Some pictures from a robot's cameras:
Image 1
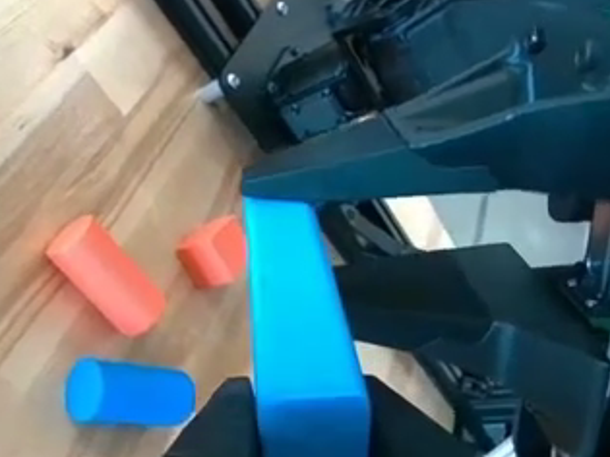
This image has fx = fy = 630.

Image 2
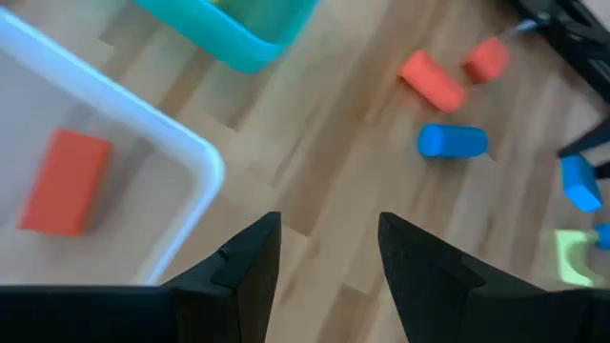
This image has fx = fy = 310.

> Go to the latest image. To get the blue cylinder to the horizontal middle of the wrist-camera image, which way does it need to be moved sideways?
left
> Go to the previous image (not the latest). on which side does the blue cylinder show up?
left
